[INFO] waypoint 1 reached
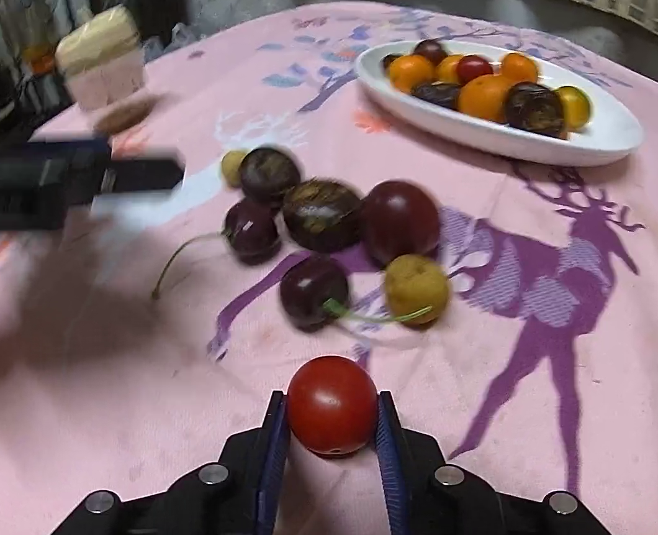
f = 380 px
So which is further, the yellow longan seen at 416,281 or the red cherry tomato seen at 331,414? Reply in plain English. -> The farther one is the yellow longan.
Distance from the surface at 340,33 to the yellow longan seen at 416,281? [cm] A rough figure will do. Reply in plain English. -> approx 48 cm
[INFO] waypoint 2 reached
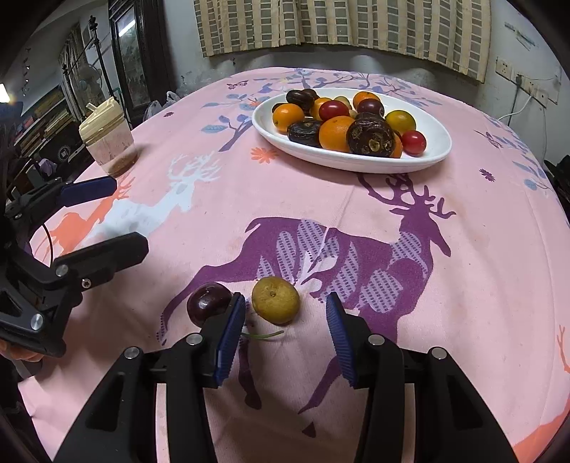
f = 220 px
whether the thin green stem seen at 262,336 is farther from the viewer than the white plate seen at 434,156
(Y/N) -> N
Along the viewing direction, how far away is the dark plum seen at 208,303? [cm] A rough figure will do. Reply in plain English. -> About 11 cm.
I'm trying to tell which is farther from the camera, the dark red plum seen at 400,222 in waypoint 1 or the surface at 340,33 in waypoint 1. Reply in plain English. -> The farther one is the surface at 340,33 in waypoint 1.
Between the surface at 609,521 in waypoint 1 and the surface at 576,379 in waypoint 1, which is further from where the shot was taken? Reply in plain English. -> The surface at 576,379 in waypoint 1 is deeper.
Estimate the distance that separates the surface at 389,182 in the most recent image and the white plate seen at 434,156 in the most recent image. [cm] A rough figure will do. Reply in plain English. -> Around 5 cm, point to point.
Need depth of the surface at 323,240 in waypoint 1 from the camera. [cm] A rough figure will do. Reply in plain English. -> Its depth is about 18 cm.
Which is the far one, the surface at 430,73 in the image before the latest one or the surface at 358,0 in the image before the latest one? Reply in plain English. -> The surface at 358,0 in the image before the latest one.
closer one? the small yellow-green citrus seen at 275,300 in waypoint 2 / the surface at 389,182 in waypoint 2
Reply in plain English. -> The small yellow-green citrus seen at 275,300 in waypoint 2 is closer to the camera.
